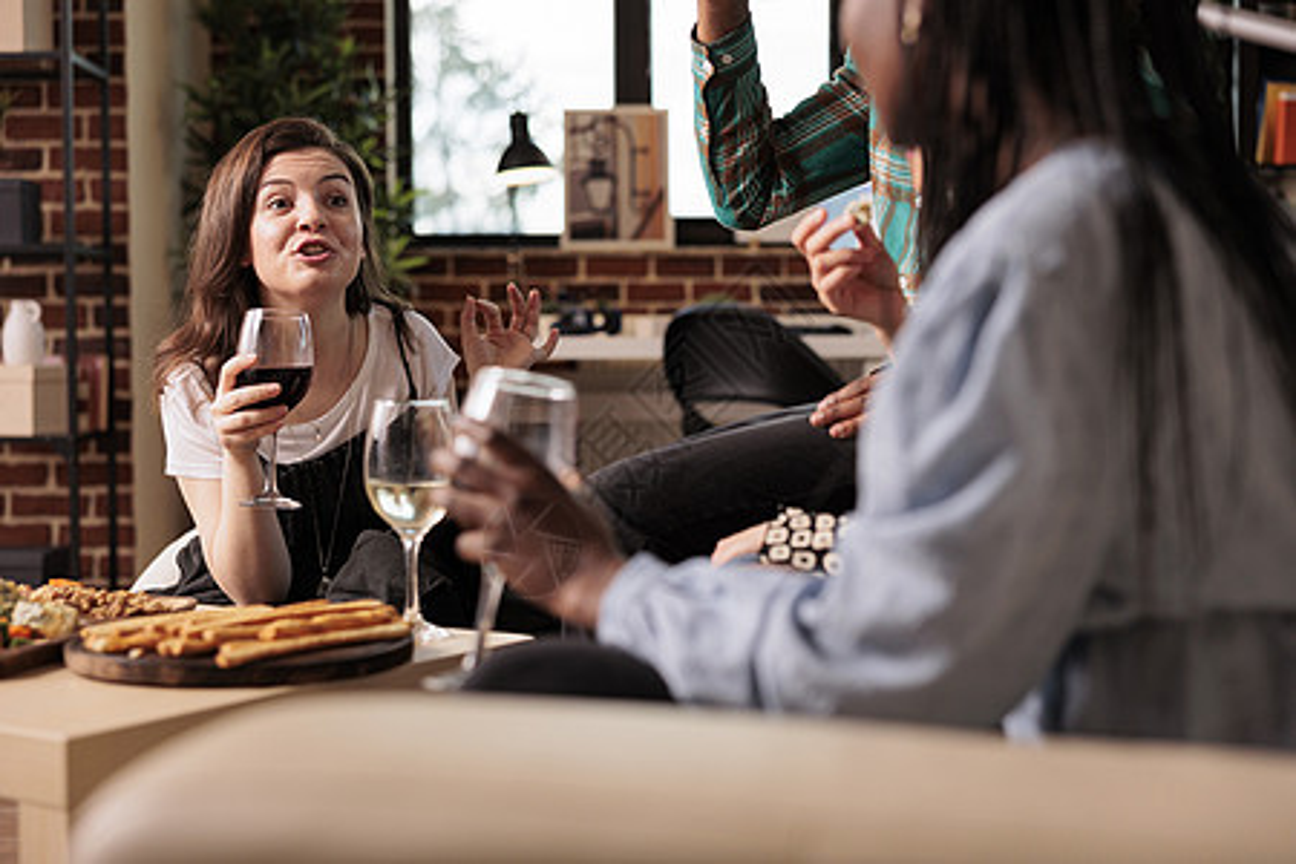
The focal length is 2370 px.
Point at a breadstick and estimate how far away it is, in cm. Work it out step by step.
Pixel: (303, 643)
Edges: (217, 658), (407, 629)
Apparent size = sqrt((407 - 217)^2 + (658 - 629)^2) = 192 px
True size ≈ 17.2 cm
Distance from the camera = focal length * true size / apparent size = 2370 * 17.2 / 192 = 212.3 cm
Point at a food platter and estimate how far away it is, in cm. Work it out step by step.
Pixel: (243, 672)
Edges: (67, 666), (407, 660)
Apparent size = sqrt((407 - 67)^2 + (666 - 660)^2) = 340 px
True size ≈ 30.8 cm
Distance from the camera = focal length * true size / apparent size = 2370 * 30.8 / 340 = 214.7 cm
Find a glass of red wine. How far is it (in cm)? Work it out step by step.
Pixel: (283, 370)
Edges: (272, 508), (277, 309)
Apparent size = sqrt((277 - 272)^2 + (508 - 309)^2) = 199 px
True size ≈ 20.8 cm
Distance from the camera = focal length * true size / apparent size = 2370 * 20.8 / 199 = 247.7 cm
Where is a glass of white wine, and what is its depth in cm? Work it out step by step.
Pixel: (542, 439)
Edges: (453, 686), (537, 372)
Apparent size = sqrt((537 - 453)^2 + (686 - 372)^2) = 325 px
True size ≈ 24.2 cm
Distance from the camera = focal length * true size / apparent size = 2370 * 24.2 / 325 = 176.5 cm
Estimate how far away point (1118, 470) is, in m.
1.539
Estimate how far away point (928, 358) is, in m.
1.553
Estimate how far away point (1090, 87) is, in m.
1.632
